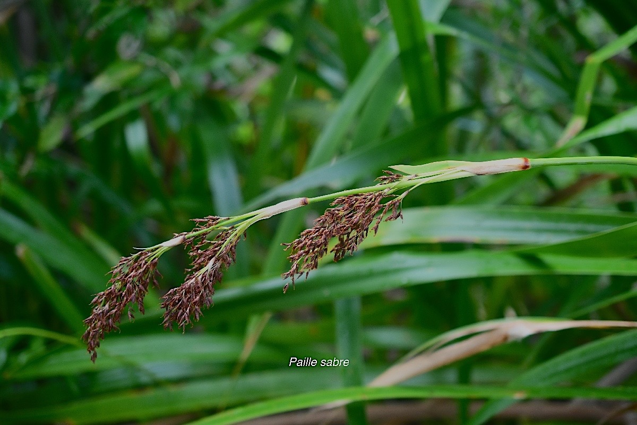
### From where this photo was taken, how far away is the seed head cluster located at [222, 255]?
Options: 1565 millimetres | 786 millimetres | 395 millimetres
395 millimetres

### From where this photo was taken, how far away is the brown inflorescence located at [343, 227]?
Options: 384 millimetres | 605 millimetres
384 millimetres

### From where this photo was taken, how far away is point [204, 279]?
Options: 206 millimetres | 108 millimetres | 396 millimetres | 56 millimetres
396 millimetres

### From where this photo was taken, how far away is point [127, 272]?
Options: 747 millimetres | 404 millimetres | 219 millimetres
404 millimetres

